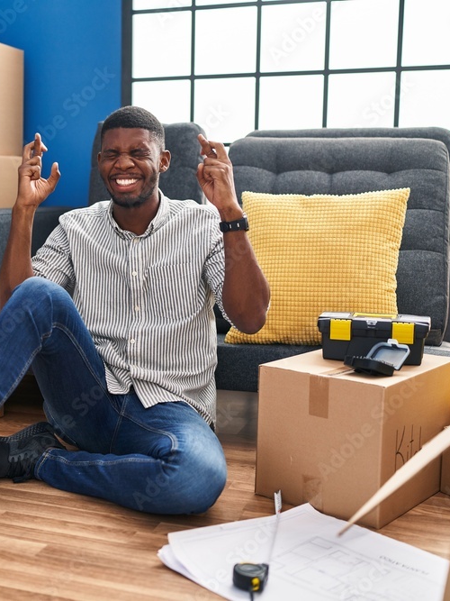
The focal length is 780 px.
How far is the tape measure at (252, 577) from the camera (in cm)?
129.3
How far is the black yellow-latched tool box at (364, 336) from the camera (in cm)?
177.9
